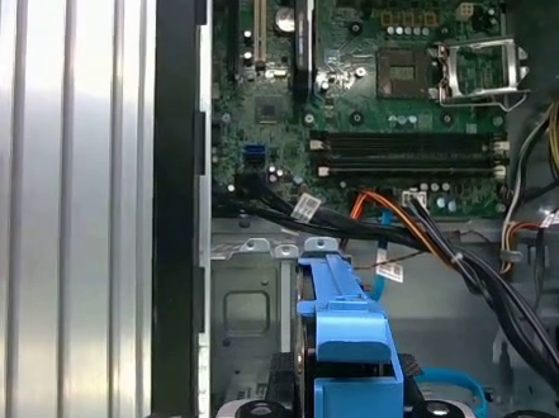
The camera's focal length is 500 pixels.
depth of the bay floor at pixel (245, 317)	41.3 cm
farther of the point at (93, 417) and the blue bracket at pixel (349, 360)	the point at (93, 417)
viewer distance to the point at (526, 321)	32.0 cm
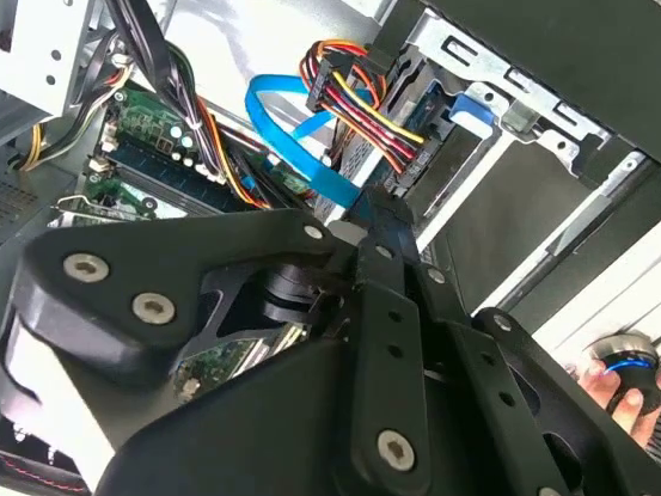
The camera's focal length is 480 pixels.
depth of the point at (29, 436)	34.8 cm
farther of the point at (366, 203) and the point at (450, 390)	the point at (366, 203)
viewer distance to the point at (386, 4)	14.8 cm
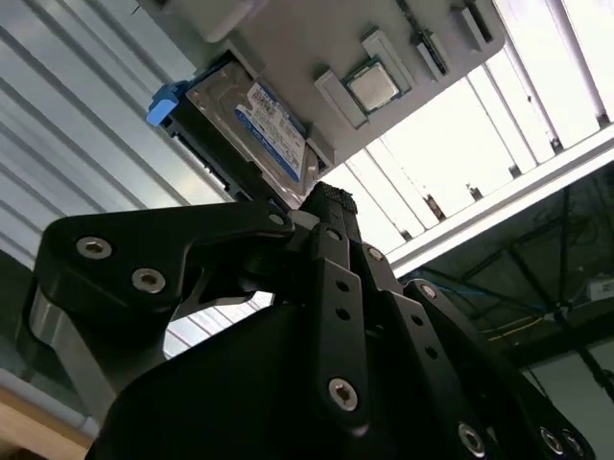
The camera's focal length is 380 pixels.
depth of the disk at pixel (259, 129)	23.7 cm
farther of the point at (241, 378) and the point at (521, 254)	the point at (521, 254)
viewer distance to the point at (203, 239)	9.5 cm
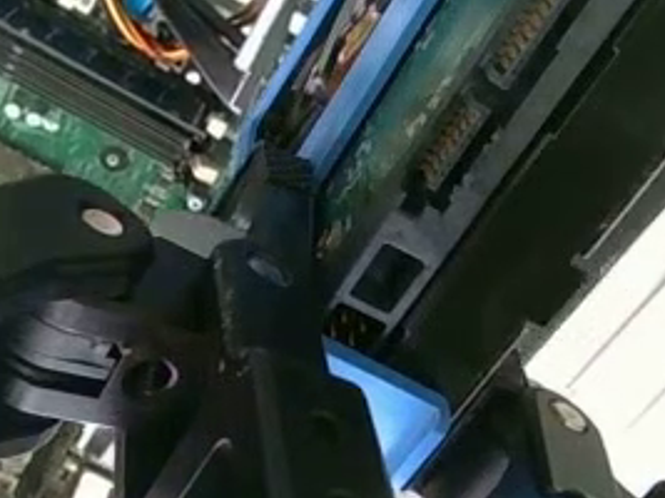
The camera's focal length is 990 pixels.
depth of the point at (402, 334)	13.3 cm
farther of the point at (606, 347) and the point at (265, 187)	the point at (606, 347)
viewer distance to the point at (506, 305)	12.8 cm
